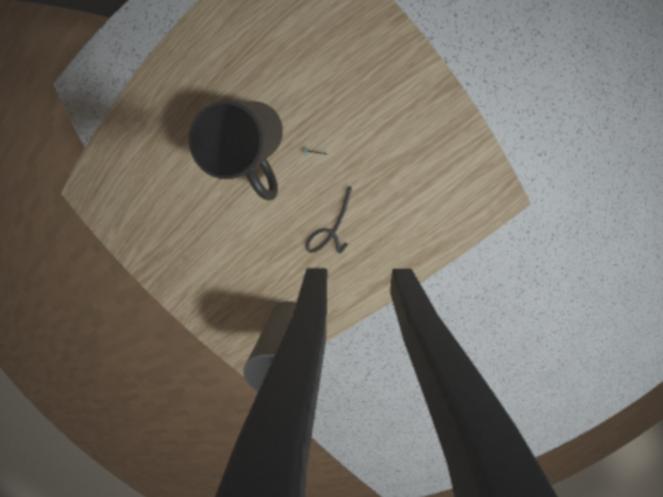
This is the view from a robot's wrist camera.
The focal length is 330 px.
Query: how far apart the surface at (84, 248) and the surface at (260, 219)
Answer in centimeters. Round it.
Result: roughly 171 cm
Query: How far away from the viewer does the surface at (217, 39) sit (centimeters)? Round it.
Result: roughly 29 cm
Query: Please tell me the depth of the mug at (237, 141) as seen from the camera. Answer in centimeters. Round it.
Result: roughly 33 cm
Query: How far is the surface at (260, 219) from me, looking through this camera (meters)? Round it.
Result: roughly 0.38 m
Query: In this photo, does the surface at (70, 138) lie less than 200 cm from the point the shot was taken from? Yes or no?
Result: yes
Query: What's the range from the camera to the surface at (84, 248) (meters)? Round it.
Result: roughly 1.48 m
